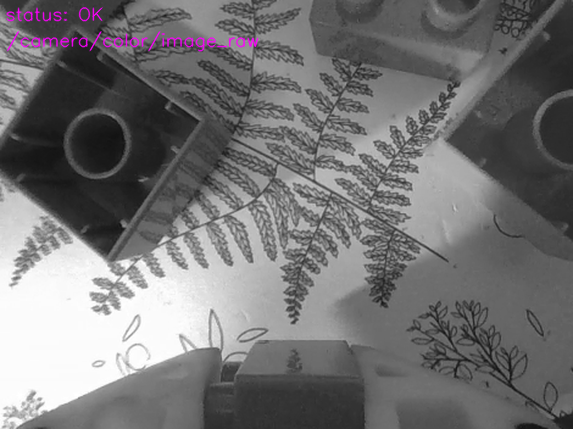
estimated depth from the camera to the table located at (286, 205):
104 millimetres.
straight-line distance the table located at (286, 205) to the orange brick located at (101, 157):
39 millimetres.
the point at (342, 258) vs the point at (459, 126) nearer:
The point at (459, 126).
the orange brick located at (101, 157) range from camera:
95 millimetres.
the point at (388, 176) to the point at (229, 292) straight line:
43 millimetres.
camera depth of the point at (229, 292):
106 millimetres.
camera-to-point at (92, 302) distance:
110 millimetres.
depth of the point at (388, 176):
101 millimetres.
